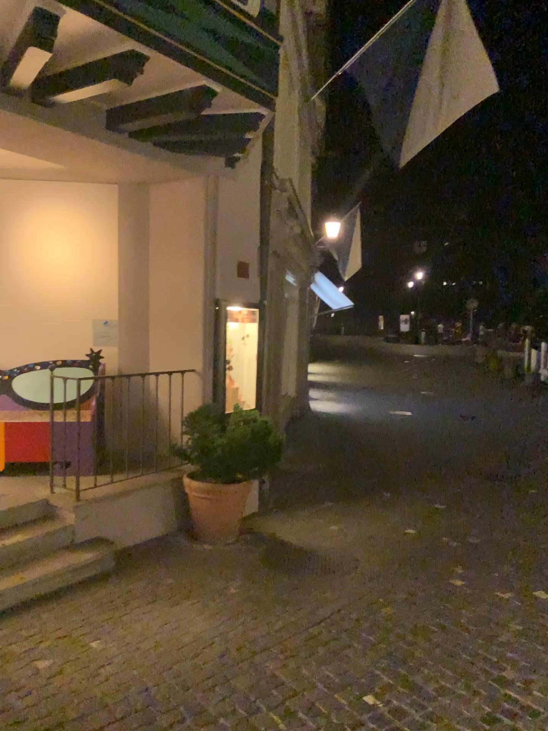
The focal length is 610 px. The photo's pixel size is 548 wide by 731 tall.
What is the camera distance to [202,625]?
11.0 ft

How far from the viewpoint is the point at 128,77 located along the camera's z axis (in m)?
3.41

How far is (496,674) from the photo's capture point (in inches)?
118

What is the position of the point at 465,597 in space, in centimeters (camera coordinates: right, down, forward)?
(122, 152, 387)

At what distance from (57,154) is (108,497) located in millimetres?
2500

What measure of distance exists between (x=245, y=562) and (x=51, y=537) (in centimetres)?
133

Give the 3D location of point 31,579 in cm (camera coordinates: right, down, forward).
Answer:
(-143, 131, 360)

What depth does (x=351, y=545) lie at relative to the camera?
472 cm

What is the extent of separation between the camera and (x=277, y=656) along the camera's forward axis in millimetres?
3055

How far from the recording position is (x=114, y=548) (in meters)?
4.28

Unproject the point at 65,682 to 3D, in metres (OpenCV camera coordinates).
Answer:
(-0.94, 1.47, 2.76)

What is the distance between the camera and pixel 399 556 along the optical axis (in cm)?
452

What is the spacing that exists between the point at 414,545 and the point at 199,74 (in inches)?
145

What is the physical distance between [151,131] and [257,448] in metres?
2.38

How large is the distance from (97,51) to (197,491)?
3.01 metres

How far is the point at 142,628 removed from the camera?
3291 mm

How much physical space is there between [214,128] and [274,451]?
2403 millimetres

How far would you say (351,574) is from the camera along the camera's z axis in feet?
13.7
